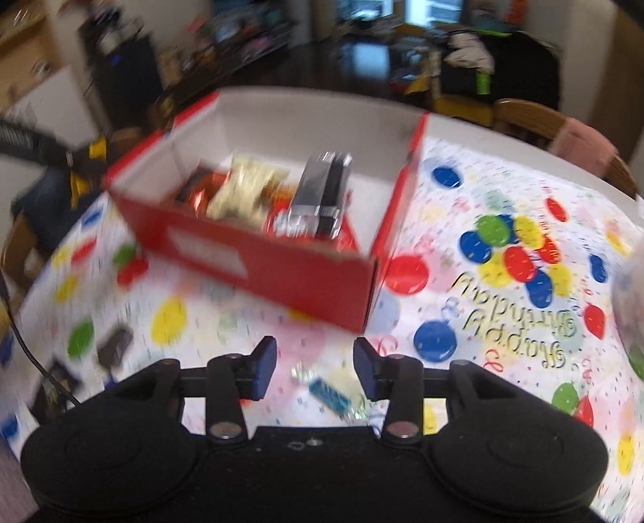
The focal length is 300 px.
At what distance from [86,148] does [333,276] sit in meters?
0.203

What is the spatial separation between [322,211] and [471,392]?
0.214 metres

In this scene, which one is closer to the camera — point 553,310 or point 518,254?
point 553,310

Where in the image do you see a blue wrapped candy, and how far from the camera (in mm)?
(332,396), 219 mm

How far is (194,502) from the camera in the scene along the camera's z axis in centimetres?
3.6

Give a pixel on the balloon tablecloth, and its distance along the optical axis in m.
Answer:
(503, 281), 0.266 m

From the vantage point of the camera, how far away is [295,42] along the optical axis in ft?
11.275

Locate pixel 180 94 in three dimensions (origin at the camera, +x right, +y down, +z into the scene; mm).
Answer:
(-1164, -1545, 2048)

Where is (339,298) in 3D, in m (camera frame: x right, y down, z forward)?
(0.016, 0.017, 0.207)

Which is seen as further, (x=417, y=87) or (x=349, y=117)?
(x=417, y=87)

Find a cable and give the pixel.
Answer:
(36, 362)

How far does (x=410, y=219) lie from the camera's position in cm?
32.2

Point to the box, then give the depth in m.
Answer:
(258, 261), 0.211 m

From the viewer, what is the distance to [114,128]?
1.813 meters

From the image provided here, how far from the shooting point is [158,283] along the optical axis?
11.49 inches

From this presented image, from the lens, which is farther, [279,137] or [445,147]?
[445,147]

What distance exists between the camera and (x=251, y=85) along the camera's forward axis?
2502 millimetres

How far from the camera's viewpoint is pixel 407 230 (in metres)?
0.313

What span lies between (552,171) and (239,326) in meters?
0.536

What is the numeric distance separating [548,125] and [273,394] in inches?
32.50

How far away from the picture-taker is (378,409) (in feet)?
0.690
